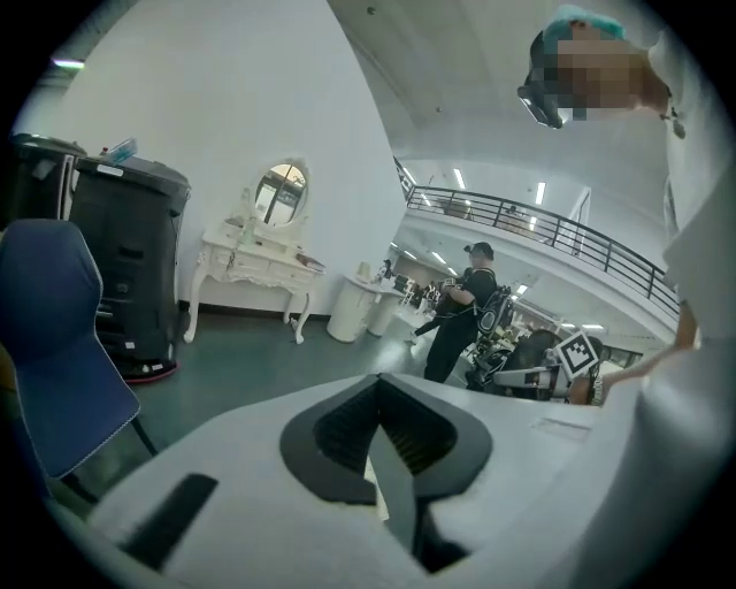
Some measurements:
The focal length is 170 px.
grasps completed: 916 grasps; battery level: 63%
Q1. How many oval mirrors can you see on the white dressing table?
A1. There is one oval mirror.

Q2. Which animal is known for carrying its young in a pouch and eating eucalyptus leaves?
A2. The koala carries its young in a pouch and eats eucalyptus leaves.

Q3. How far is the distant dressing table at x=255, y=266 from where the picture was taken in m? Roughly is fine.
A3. 1.1 meters.

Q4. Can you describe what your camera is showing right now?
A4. A gripper's dark jaws are over a white surface in a large indoor space, with a blue chair, black cabinet-like units, an ornate white dressing table, people and a railed upper level around it.

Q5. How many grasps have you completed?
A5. 916 grasps.

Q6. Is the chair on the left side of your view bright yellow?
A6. No, it's blue.

